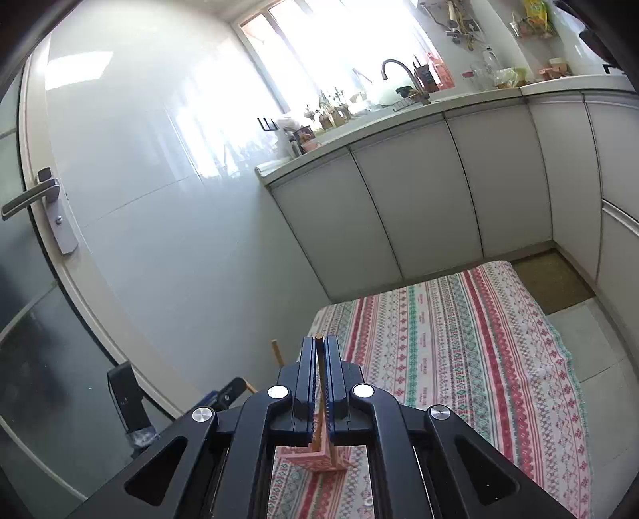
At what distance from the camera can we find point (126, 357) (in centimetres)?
30.7

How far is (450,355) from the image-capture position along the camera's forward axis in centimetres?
42.2

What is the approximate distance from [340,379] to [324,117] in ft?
5.24

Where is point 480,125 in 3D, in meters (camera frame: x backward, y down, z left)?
(-0.652, -0.590, -0.606)

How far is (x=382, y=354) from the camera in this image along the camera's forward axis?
1.694 ft

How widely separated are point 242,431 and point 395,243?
105.5cm

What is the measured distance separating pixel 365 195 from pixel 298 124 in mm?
821

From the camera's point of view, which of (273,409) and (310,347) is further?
(310,347)

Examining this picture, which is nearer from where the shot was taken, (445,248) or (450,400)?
(450,400)

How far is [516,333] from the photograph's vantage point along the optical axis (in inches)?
14.24

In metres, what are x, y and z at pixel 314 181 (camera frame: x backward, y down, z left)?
(-0.976, -0.417, 0.029)

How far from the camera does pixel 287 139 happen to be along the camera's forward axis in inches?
52.58

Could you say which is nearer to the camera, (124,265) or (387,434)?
(387,434)

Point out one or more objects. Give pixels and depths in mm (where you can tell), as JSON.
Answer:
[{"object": "handle", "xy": [31, 195]}, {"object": "basket", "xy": [315, 462], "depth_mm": 298}]

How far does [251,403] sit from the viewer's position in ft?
0.24

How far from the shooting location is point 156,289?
510 mm

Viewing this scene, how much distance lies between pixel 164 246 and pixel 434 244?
3.291 ft

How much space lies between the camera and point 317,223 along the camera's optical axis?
1.09 metres
